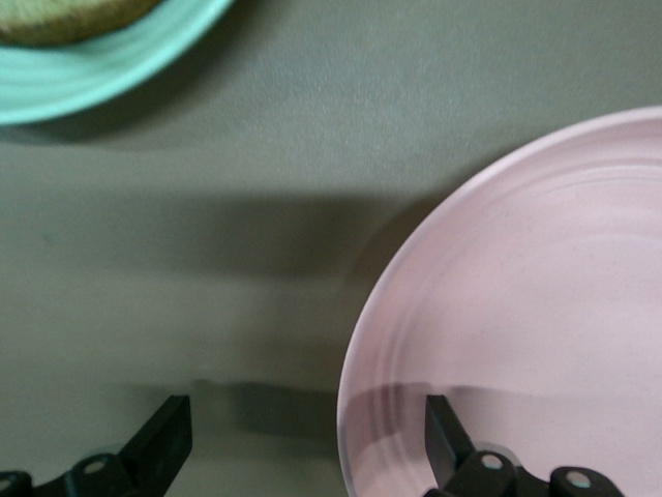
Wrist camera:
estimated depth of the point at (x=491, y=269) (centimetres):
14
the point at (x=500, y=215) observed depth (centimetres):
13
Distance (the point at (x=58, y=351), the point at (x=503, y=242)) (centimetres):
17
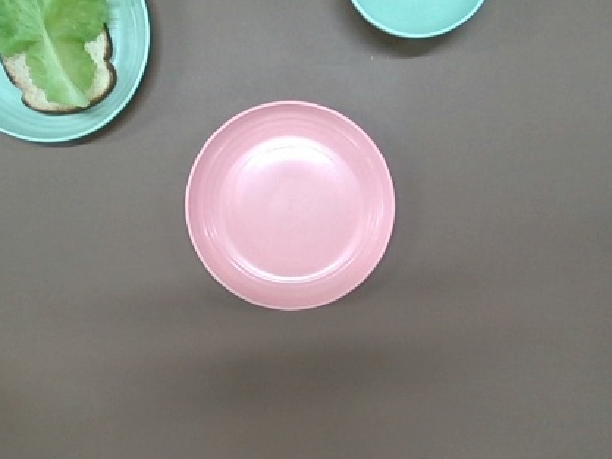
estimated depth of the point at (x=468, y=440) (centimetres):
59
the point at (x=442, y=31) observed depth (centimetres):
50
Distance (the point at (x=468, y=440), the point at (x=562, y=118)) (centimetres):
34
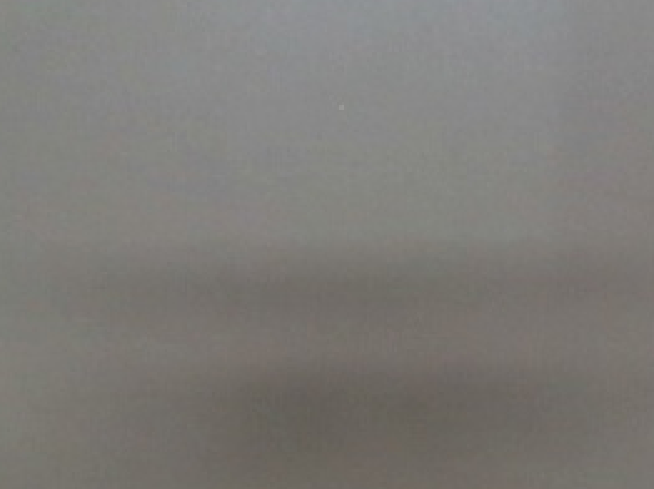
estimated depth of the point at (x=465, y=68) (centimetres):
55
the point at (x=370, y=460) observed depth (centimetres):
60
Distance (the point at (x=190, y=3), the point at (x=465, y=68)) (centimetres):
16
